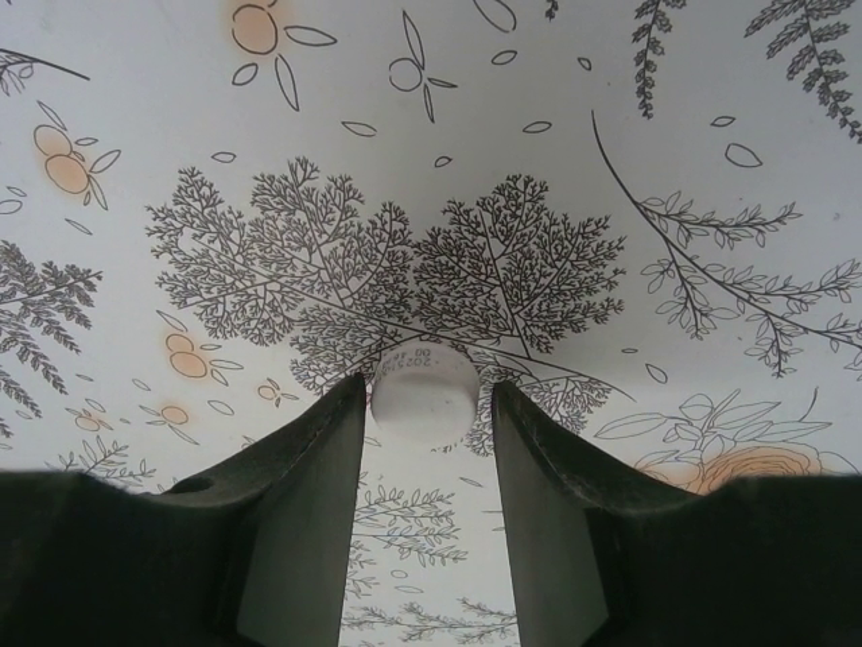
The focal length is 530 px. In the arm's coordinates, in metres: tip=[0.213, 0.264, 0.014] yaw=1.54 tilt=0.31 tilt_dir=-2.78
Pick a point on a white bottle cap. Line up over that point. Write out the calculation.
White bottle cap: pixel (426, 383)
Spot straight below the gripper: (427, 389)
Offset right in the image ≈ 0.002 m
Offset up in the image ≈ 0.011 m
Image right, in the arm's axes = (cos(yaw), sin(yaw)) = (cos(1.54), sin(1.54)) = (0.031, 1.000)
Image up, in the arm's axes = (-sin(yaw), cos(yaw)) = (-1.000, 0.031)
Move = offset right × image right + offset up × image up = 0.002 × (0.031, 1.000) + 0.011 × (-1.000, 0.031) = (-0.011, 0.002) m
Target = tip + move = (0.213, 0.264) + (-0.011, 0.002) = (0.202, 0.266) m
Distance to move = √((-0.011)² + 0.002²) = 0.011 m
Lined up already (within 0.02 m)? 0.011 < 0.02, so yes
